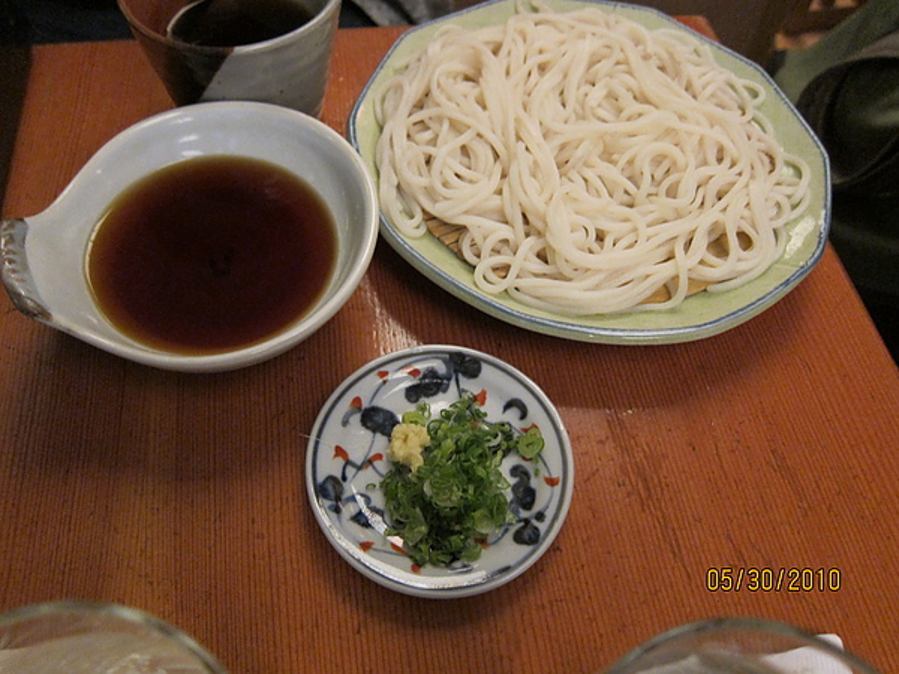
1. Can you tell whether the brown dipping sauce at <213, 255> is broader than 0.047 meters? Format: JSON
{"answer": true}
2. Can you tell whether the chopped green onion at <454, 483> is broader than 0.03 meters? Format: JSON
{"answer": true}
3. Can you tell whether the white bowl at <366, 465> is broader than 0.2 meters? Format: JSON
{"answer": false}
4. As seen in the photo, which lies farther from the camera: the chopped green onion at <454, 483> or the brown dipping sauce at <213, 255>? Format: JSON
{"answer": "brown dipping sauce"}
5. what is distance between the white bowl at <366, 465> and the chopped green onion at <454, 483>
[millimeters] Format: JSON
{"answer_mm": 37}
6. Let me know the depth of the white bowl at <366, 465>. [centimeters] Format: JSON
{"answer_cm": 30.2}
